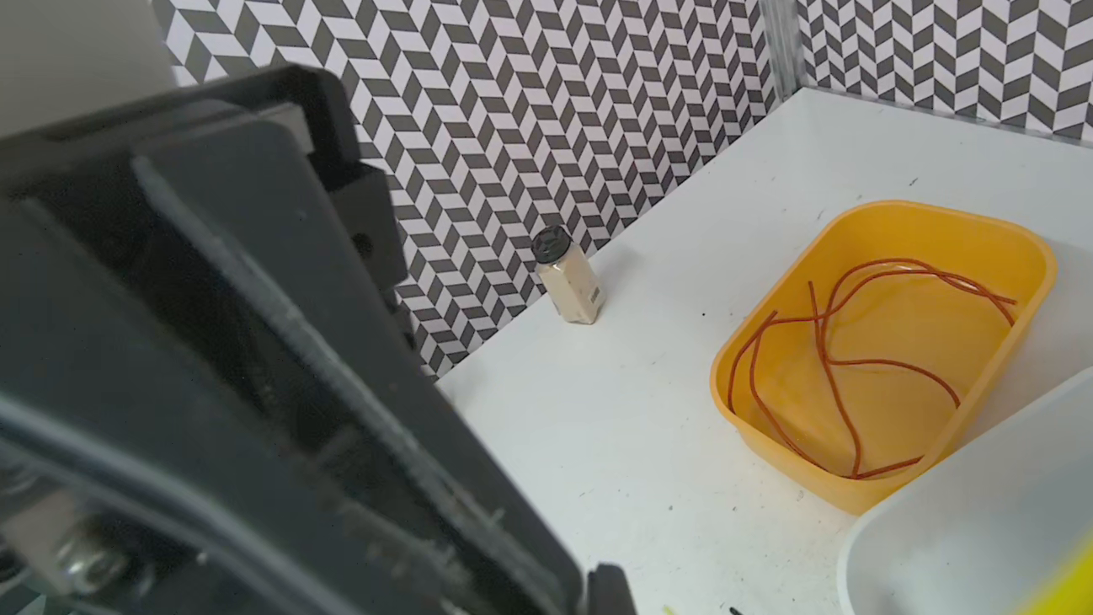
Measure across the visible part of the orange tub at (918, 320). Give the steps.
True size ≈ 25.6 cm
Edges: (785, 473), (970, 214)
Size in the image = √((970 - 785)² + (473 - 214)²) = 318 px
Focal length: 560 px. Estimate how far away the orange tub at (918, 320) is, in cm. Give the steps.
Depth = focal length · true size / size in the image = 560 · 25.6 / 318 = 45.1 cm
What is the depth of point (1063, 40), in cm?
52.0
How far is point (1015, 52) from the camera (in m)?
0.564
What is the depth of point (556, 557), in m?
0.081
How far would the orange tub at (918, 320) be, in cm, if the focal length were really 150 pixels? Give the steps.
Depth = focal length · true size / size in the image = 150 · 25.6 / 318 = 12.1 cm
